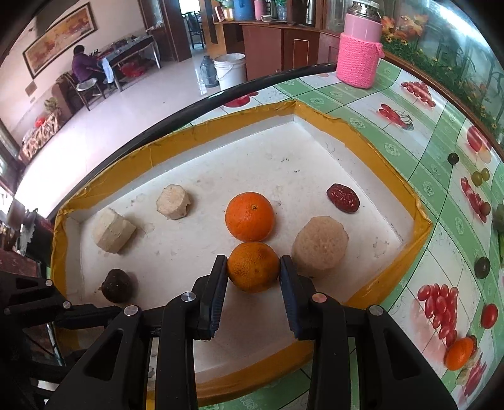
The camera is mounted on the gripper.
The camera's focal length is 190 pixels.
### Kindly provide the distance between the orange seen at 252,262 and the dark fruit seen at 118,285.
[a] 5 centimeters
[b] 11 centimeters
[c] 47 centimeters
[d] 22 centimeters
[b]

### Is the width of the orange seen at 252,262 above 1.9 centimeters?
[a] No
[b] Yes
[b]

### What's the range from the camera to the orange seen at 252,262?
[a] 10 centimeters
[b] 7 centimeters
[a]

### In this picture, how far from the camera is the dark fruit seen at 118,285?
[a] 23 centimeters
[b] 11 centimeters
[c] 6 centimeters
[b]

